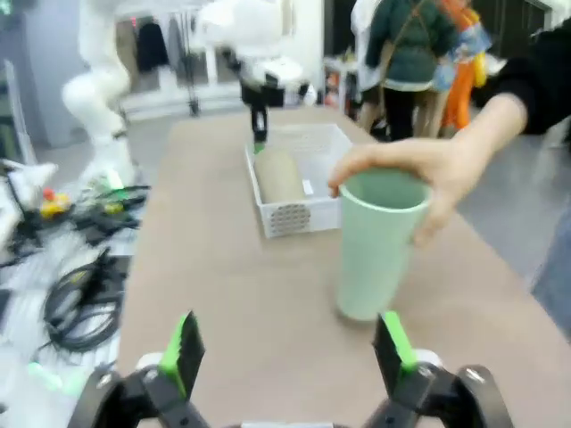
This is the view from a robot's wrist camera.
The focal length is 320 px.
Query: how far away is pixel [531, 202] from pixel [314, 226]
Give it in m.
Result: 2.56 metres
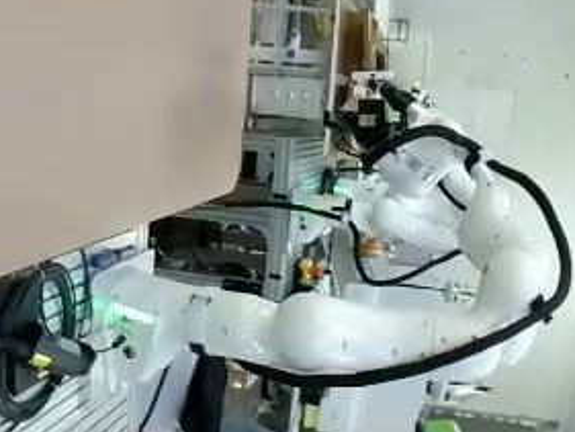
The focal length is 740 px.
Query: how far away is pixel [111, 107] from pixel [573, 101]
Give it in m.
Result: 5.16 metres
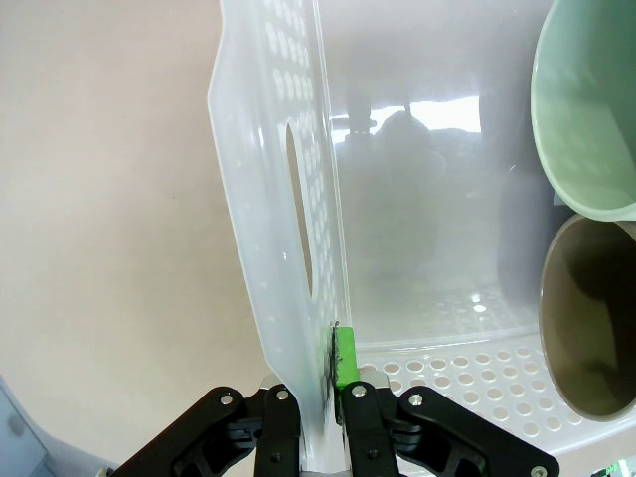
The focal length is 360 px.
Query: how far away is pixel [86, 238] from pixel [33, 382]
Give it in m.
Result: 0.26 metres
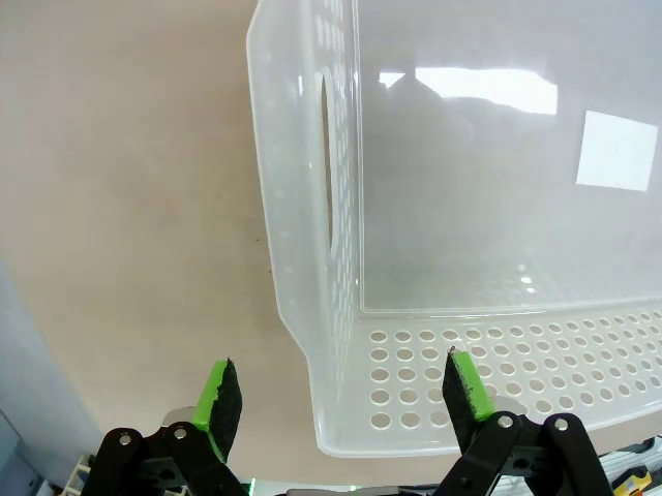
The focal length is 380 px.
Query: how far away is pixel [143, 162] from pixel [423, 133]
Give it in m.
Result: 0.13 metres
